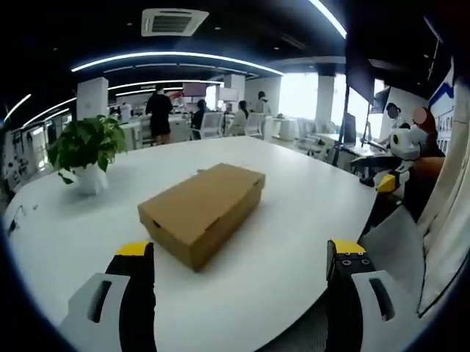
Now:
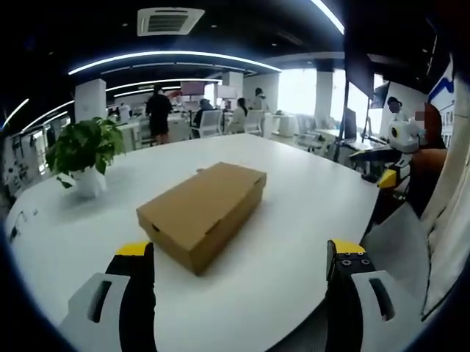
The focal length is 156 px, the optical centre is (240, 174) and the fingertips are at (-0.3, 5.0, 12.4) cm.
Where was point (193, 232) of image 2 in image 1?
[193, 229]
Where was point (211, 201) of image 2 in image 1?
[210, 200]
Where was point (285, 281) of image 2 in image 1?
[283, 280]
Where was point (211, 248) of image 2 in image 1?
[210, 245]
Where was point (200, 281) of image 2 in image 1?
[198, 278]
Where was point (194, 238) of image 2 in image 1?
[194, 234]
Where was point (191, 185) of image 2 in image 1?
[191, 184]
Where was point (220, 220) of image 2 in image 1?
[219, 218]
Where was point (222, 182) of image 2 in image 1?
[222, 182]
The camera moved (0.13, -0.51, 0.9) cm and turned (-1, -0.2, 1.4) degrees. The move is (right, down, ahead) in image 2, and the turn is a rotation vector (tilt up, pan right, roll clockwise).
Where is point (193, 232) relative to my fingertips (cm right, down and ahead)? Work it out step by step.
In image 1: (193, 229)
Lens distortion: small
Without the rotation = (193, 229) rotated by (1, 0.2, -1.4) degrees = (195, 227)
Disparity in y = 227 - 232 = -5 px, too small to triangulate
Estimated depth ≈ 21.9 cm
Right of the camera ≈ -7.3 cm
Down from the camera ≈ 8.9 cm
Offset = (right, down, depth) - fingertips = (-7.3, 8.9, 21.9) - (-0.3, 5.0, 12.4) = (-7.0, 3.9, 9.5) cm
Between the fingers? no
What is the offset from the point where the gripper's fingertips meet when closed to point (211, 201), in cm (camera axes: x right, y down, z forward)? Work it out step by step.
In image 1: (210, 200)
Lens distortion: small
Without the rotation = (210, 200) rotated by (1, 0.2, -1.4) degrees = (211, 198)
Disparity in y = 198 - 201 = -3 px, too small to triangulate
Estimated depth ≈ 29.8 cm
Right of the camera ≈ -5.8 cm
Down from the camera ≈ 5.2 cm
Offset = (right, down, depth) - fingertips = (-5.8, 5.2, 29.8) - (-0.3, 5.0, 12.4) = (-5.5, 0.2, 17.4) cm
Between the fingers? no
